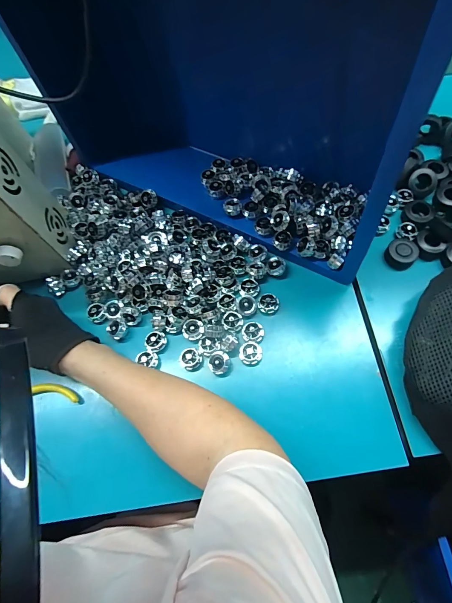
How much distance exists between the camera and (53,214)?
0.439 metres

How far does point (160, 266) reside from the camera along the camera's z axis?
1.370ft

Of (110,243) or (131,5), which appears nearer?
(131,5)

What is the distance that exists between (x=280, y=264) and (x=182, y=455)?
24.5cm

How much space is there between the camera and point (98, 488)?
344 mm

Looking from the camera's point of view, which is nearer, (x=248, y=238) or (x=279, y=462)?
(x=279, y=462)

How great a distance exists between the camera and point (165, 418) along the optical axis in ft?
0.982

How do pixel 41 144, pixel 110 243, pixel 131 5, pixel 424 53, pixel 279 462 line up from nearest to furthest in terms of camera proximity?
pixel 424 53, pixel 279 462, pixel 131 5, pixel 110 243, pixel 41 144

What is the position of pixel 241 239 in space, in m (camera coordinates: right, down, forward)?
(0.023, -0.079, 0.428)

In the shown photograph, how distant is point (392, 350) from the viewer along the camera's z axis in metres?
0.356

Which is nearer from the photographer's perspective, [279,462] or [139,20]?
[279,462]

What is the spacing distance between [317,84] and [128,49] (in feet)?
0.845

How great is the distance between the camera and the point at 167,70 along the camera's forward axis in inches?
17.04

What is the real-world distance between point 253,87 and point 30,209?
34.6 cm

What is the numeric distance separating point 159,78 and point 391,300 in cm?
41.6

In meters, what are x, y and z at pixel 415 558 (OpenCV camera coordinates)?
(0.506, 0.684, 0.798)

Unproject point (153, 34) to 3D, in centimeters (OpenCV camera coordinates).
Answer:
(-7.6, -29.1, 37.4)

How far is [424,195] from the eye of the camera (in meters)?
0.434

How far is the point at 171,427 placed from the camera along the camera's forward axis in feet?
0.967

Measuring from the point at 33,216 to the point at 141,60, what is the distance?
229 mm

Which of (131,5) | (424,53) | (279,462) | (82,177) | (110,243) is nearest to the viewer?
(424,53)

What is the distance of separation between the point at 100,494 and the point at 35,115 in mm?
643

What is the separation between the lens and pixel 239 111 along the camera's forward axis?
0.523 m
